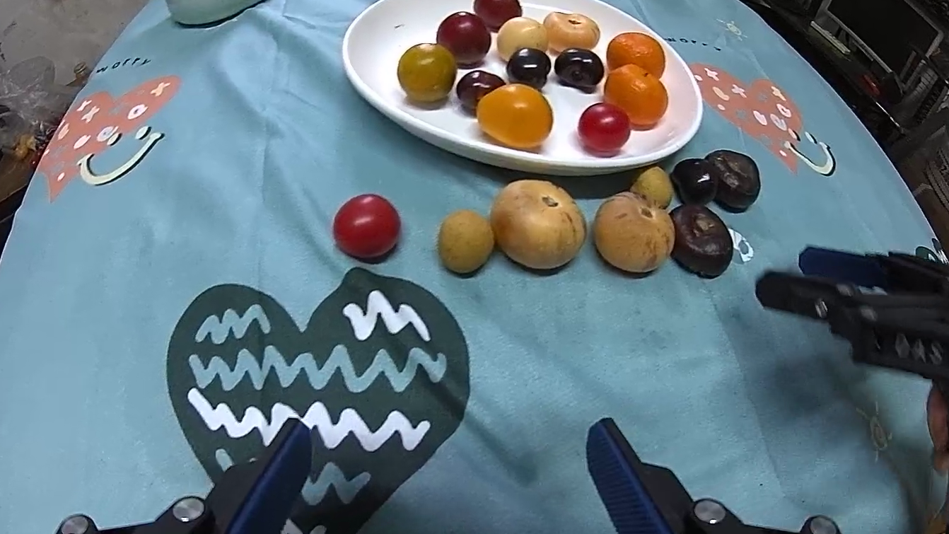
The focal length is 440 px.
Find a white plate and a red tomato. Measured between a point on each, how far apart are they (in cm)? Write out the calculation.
White plate: pixel (406, 19), depth ≈ 29.7 cm
Red tomato: pixel (367, 223), depth ≈ 19.2 cm
Offset in the image plane ≈ 19.6 cm
Depth offset = 29.7 - 19.2 = 10.5 cm
Straight-line distance = √(offset in the image plane² + depth offset²) = √(19.6² + 10.5²) = 22.2 cm
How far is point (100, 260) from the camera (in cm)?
19.8
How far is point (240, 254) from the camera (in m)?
0.203
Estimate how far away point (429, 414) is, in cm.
17.1
